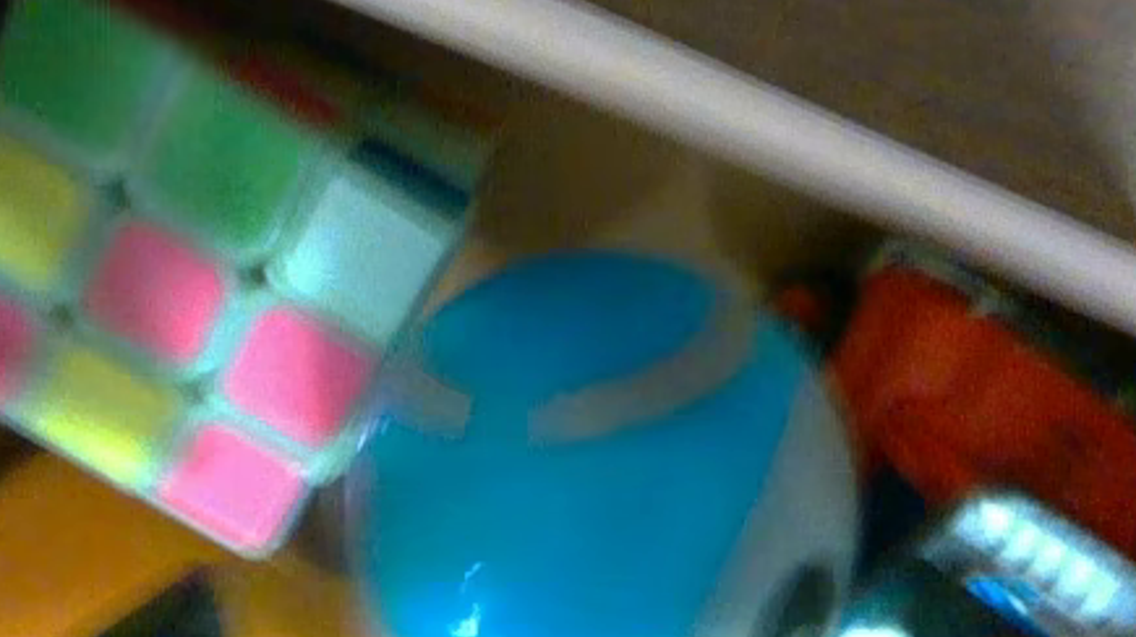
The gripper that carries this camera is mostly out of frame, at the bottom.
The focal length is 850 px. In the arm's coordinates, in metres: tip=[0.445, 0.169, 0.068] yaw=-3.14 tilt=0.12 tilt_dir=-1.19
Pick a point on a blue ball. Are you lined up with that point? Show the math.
Blue ball: at (604, 484)
Spot straight below the gripper: (539, 607)
Error right in the picture ≈ 0.007 m
Error up in the picture ≈ 0.016 m
Picture right, in the arm's axes = (cos(yaw), sin(yaw)) = (cos(-3.14), sin(-3.14)) = (-1.000, -0.002)
Picture up, in the arm's axes = (-sin(yaw), cos(yaw)) = (0.002, -1.000)
Move = error right · picture right + error up · picture up = 0.007 · (-1.000, -0.002) + 0.016 · (0.002, -1.000) = (-0.007, -0.016) m
Goal = tip + move = (0.445, 0.169) + (-0.007, -0.016) = (0.438, 0.153) m
Length of the move = √((-0.007)² + (-0.016)²) = 0.017 m
Lined up (within 0.02 m)? 0.017 < 0.02, so yes
